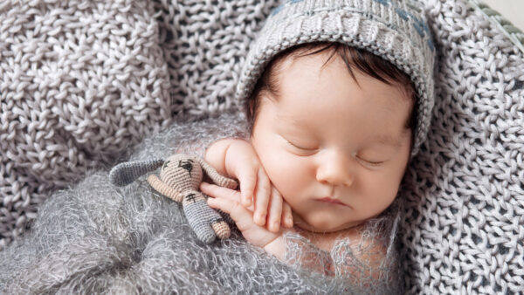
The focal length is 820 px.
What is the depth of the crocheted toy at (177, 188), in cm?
51.0
